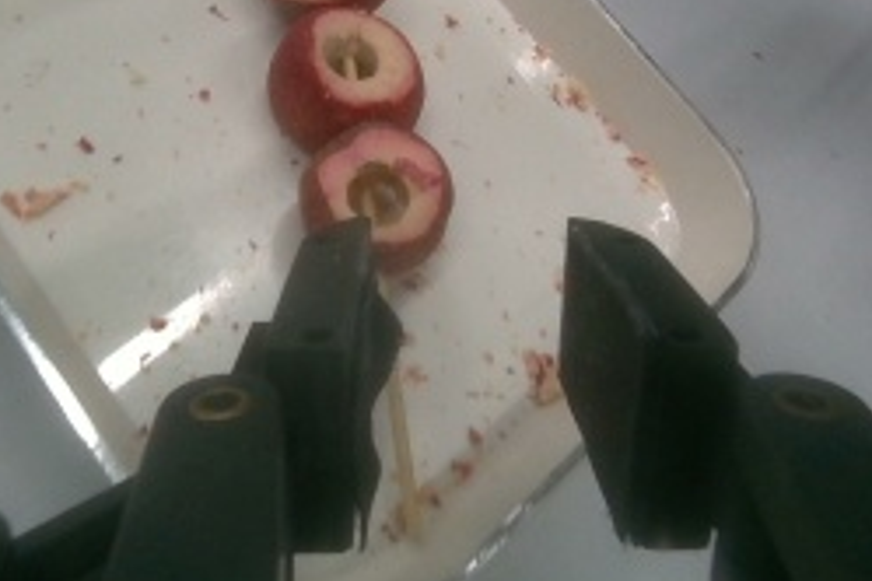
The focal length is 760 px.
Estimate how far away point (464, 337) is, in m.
0.151
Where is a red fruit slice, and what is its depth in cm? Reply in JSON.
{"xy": [376, 176], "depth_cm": 13.7}
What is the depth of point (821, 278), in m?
0.200
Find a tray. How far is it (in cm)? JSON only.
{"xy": [54, 61], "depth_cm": 14.6}
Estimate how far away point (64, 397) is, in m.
0.107
